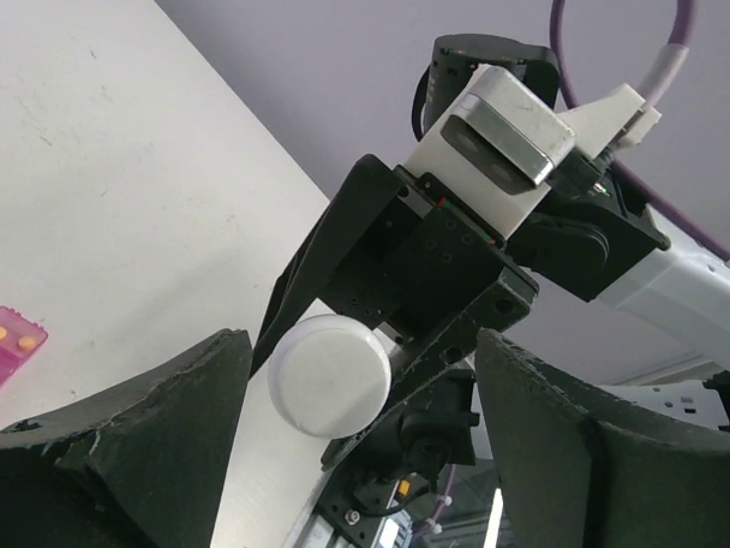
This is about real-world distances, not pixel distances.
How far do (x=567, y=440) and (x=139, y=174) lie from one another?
0.51m

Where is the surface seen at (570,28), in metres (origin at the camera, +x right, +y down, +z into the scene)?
(0.228, -0.272, 0.523)

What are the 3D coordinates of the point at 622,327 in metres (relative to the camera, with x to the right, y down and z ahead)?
(0.369, 0.077, 0.673)

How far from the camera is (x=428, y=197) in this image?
8.57 inches

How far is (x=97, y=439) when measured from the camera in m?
0.07

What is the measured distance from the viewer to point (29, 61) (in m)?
0.47

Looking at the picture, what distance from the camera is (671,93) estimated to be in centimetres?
52.2

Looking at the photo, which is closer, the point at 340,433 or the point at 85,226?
the point at 340,433

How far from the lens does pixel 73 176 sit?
1.437 ft

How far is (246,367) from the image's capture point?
148mm

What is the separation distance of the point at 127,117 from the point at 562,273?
47.9 centimetres

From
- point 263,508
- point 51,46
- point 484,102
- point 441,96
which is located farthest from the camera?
point 51,46

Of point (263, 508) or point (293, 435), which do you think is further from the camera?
point (293, 435)

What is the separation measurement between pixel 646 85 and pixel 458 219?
0.282 ft

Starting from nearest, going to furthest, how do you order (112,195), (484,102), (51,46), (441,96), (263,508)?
(484,102) → (441,96) → (263,508) → (112,195) → (51,46)

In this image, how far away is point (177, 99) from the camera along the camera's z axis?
1.899 feet

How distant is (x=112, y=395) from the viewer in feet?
0.29

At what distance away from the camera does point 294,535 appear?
415 millimetres

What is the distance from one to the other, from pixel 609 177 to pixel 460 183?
13.3cm

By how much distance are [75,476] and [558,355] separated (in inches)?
29.83

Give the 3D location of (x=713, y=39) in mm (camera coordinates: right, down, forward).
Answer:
(359, -241, 488)

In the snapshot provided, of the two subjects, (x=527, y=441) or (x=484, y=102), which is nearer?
(x=527, y=441)

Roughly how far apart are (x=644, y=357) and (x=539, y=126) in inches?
25.42
